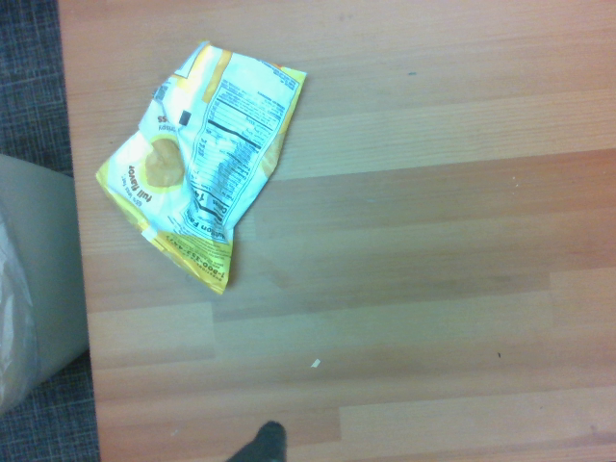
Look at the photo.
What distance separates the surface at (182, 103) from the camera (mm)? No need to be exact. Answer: 390 mm.
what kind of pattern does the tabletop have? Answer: it has wood grain in long strips of lighter and darker brown.
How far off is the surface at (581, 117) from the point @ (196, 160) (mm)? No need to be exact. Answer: 263 mm.
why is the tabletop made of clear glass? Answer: it isn't, it looks like wood
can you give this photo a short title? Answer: crumpled wrapper on a wooden table
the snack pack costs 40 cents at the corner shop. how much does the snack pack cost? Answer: 40 cents
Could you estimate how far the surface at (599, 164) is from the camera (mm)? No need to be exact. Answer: 402 mm.
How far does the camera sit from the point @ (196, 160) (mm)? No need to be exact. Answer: 388 mm.
